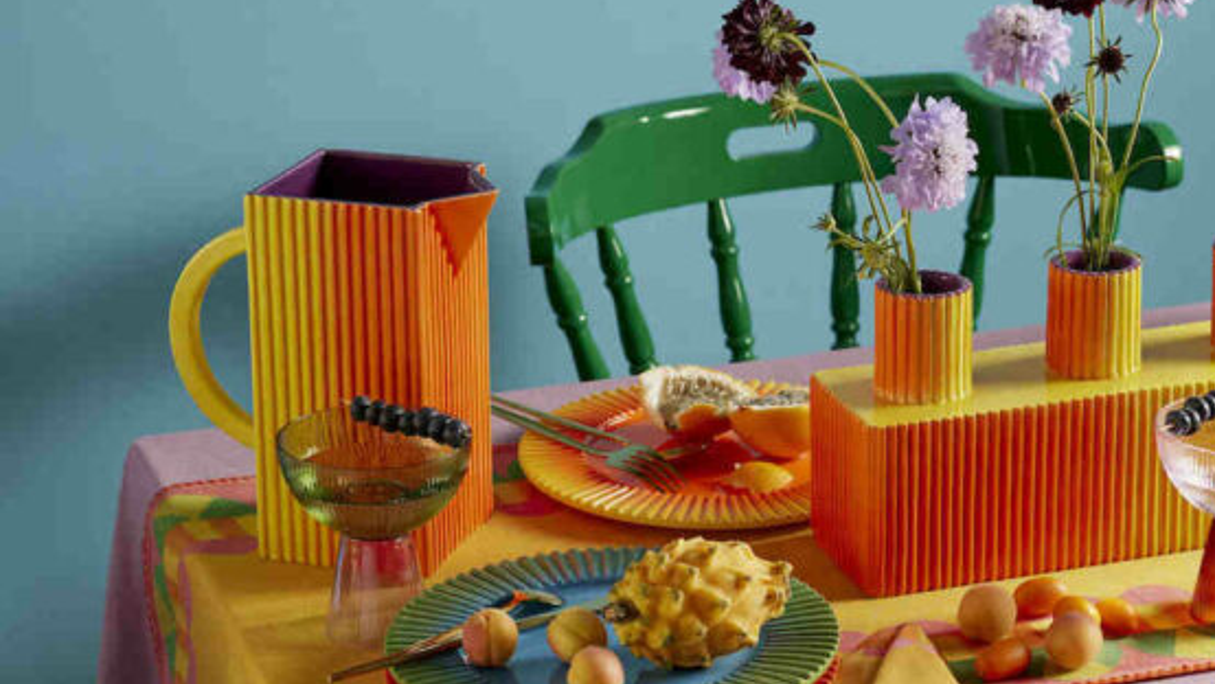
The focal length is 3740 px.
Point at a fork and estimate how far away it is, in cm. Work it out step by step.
Pixel: (593, 443)
Endpoints: (494, 402), (680, 481)
Apparent size = √((680 - 494)² + (481 - 402)²) = 202 px
Actual size ≈ 14.1 cm
Distance from the camera = focal length × actual size / apparent size = 3740 × 14.1 / 202 = 261.1 cm
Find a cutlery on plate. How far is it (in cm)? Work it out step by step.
Pixel: (455, 634)
Endpoints: (327, 680), (560, 597)
Apparent size = √((560 - 327)² + (680 - 597)²) = 247 px
Actual size ≈ 15.4 cm
Distance from the camera = focal length × actual size / apparent size = 3740 × 15.4 / 247 = 233.2 cm
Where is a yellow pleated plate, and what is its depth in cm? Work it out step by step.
Pixel: (645, 498)
Endpoints: (518, 441), (808, 511)
Apparent size = √((808 - 518)² + (511 - 441)²) = 298 px
Actual size ≈ 20.3 cm
Distance from the camera = focal length × actual size / apparent size = 3740 × 20.3 / 298 = 254.8 cm
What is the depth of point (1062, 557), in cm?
246.8
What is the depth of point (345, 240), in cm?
237.8
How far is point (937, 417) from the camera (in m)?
2.400
